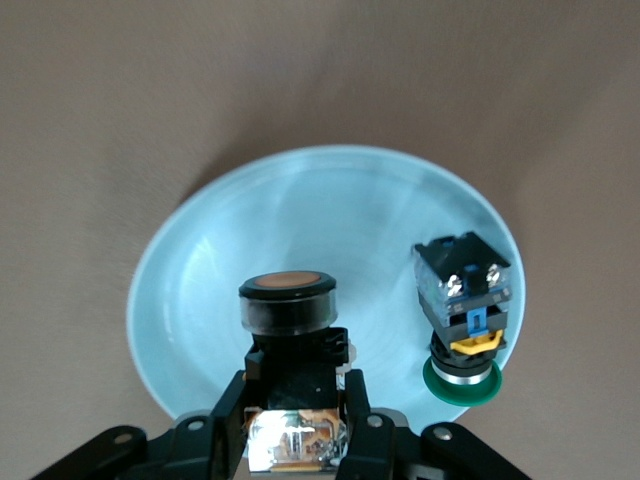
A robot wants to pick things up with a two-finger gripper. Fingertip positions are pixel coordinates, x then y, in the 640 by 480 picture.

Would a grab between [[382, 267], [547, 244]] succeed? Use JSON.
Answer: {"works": true}

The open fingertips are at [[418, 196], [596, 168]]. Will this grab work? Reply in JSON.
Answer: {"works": false, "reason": "slips"}

